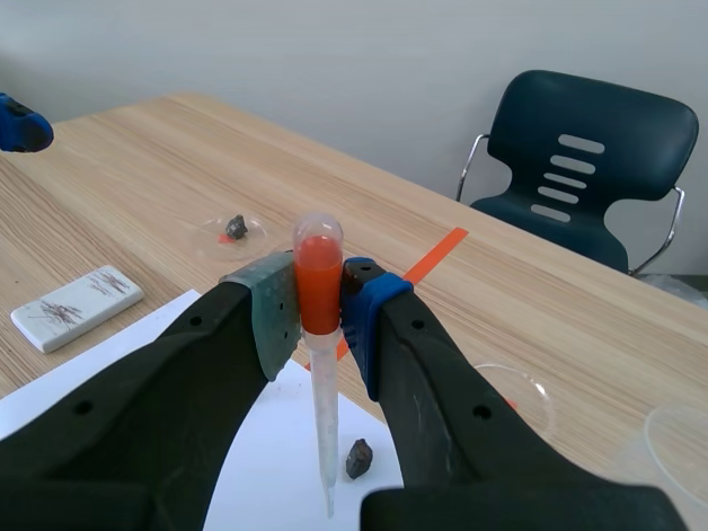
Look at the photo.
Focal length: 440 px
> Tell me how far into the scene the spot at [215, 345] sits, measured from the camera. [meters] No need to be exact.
0.08 m.
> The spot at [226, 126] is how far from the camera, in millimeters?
804 mm.
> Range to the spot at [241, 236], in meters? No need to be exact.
0.56 m.
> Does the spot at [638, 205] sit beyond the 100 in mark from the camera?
No.
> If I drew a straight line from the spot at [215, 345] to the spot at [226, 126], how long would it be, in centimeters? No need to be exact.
80 cm.
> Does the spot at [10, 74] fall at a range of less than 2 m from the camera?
Yes.
